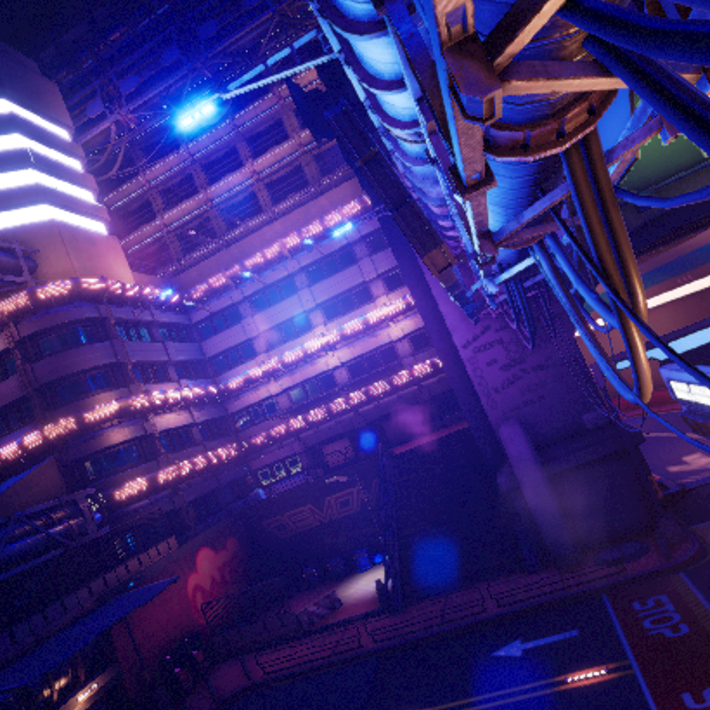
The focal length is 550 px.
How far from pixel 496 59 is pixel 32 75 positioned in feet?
151

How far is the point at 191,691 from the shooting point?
2534 cm

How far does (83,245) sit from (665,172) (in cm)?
3267

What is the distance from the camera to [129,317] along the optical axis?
35.6 metres

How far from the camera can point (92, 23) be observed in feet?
146

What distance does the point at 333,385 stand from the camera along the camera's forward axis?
41.1 meters

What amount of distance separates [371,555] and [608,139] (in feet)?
98.6

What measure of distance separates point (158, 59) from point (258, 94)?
882cm

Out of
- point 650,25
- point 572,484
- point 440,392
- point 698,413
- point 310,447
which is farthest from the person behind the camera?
point 310,447

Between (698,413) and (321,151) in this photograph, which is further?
(321,151)

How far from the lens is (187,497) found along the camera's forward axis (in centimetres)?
3334

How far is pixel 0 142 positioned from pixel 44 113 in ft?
16.1

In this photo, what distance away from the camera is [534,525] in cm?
2420

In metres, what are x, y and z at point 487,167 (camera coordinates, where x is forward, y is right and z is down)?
(5.54, 1.28, -1.82)

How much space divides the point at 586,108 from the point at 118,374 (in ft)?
105

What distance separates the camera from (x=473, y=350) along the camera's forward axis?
2523 cm

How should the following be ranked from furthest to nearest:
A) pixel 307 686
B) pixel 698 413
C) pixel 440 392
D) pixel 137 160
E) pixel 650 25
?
1. pixel 137 160
2. pixel 440 392
3. pixel 307 686
4. pixel 698 413
5. pixel 650 25

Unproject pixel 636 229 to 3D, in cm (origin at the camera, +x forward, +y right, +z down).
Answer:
(2600, 1269, -564)

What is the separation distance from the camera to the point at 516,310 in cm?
1626

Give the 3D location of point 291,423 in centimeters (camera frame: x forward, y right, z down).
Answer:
(4055, -477, 512)

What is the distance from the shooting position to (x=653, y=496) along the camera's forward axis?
2159cm

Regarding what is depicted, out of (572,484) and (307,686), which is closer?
(307,686)

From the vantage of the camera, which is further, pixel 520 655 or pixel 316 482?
pixel 316 482
